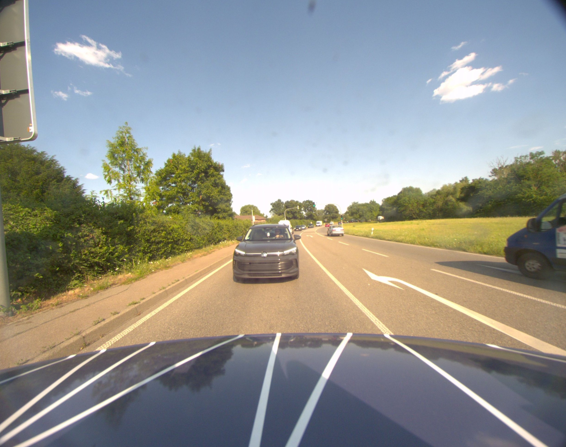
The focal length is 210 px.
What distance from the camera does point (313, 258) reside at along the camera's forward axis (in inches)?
413

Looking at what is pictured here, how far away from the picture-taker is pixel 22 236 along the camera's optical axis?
4.40m

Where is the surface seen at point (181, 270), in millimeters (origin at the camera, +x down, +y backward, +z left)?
(1769, -7680, 3789)

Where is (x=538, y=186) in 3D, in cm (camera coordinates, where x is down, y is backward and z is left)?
(-775, -4582, -5399)

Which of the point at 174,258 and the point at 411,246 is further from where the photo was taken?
the point at 411,246

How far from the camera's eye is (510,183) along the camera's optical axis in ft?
159

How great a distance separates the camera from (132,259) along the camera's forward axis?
718 centimetres

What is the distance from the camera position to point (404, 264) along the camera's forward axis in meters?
8.06

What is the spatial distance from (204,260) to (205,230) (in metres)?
5.34

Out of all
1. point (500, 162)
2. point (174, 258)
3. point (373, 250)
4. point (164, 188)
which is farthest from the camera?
point (500, 162)

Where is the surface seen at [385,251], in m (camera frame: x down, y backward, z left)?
(1.58, -11.99, -5.81)

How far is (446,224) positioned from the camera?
26.2 metres

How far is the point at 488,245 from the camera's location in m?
10.1

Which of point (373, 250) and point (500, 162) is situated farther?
point (500, 162)

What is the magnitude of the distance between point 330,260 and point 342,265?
1302 millimetres

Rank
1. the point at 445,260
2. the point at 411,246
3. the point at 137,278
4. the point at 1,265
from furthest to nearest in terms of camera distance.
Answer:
1. the point at 411,246
2. the point at 445,260
3. the point at 137,278
4. the point at 1,265

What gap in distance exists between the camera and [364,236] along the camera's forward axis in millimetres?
24018

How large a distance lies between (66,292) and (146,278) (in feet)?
5.96

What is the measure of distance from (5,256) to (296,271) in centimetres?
592

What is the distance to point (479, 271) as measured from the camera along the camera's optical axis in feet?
21.8

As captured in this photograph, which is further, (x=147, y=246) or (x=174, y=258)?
(x=174, y=258)

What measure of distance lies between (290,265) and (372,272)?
333cm

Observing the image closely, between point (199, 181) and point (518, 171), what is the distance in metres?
69.4
